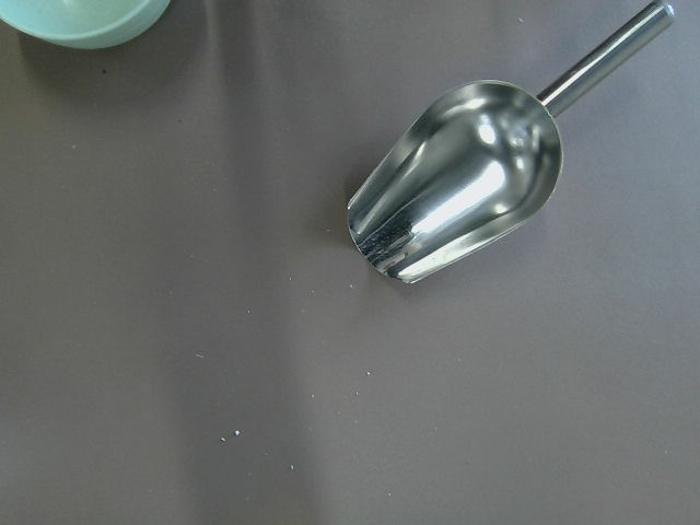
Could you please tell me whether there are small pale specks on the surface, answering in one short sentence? Yes, there are small pale specks on the surface.
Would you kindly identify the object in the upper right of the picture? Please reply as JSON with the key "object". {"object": "scoop"}
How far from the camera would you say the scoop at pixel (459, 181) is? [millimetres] Roughly 333 millimeters.
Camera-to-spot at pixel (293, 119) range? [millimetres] Roughly 359 millimeters.
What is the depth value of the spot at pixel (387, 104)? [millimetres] Roughly 359 millimeters.
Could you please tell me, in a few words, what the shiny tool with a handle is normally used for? Picking up loose dry goods or ice
